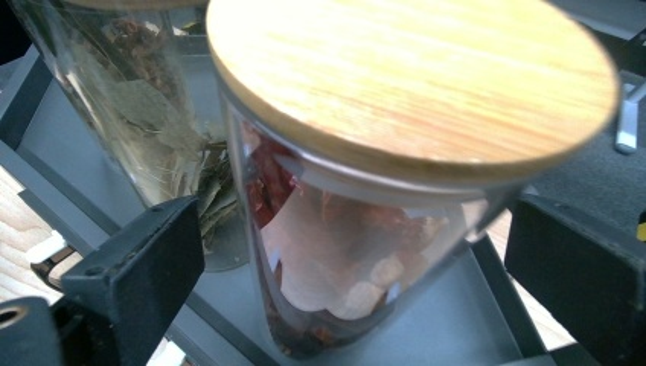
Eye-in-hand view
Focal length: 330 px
point 623,142/point 177,203 farther from lens: point 623,142
which farther point 189,313 or point 200,84: point 189,313
point 617,214 camera distance (meters): 1.19
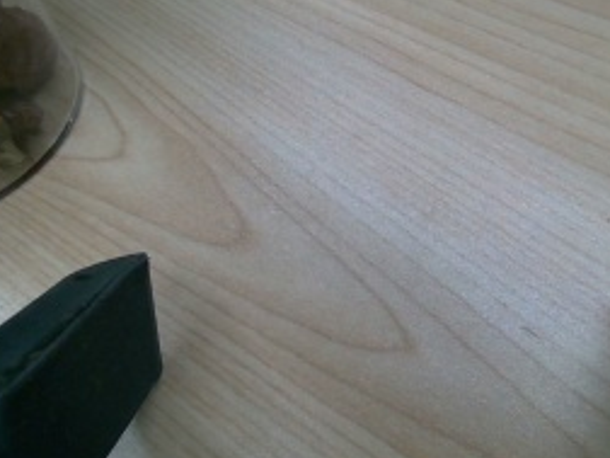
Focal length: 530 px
point 429,170 camera distance (meters): 0.11
